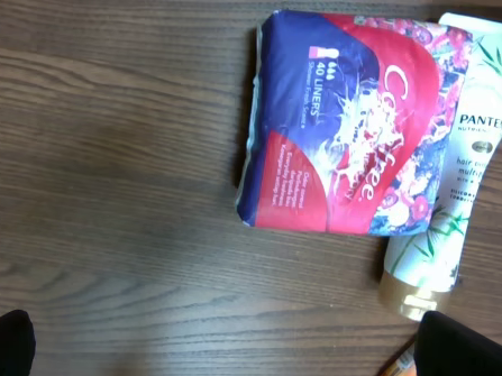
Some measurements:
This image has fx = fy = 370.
[request] Vertical misalignment, gripper frame, to the packet at column 359, row 78: how much and which way?
A: down: 1.8 in
B: up: 1.8 in
[reply] B
[request] Along the gripper's axis, how far is the packet at column 359, row 78 ahead of the jaws?
A: 2.9 in
B: 1.4 in
C: 5.8 in
[reply] C
[request] Test item: indicate whether the packet at column 359, row 78 is located left or right of the gripper.
A: left
B: right
[reply] B
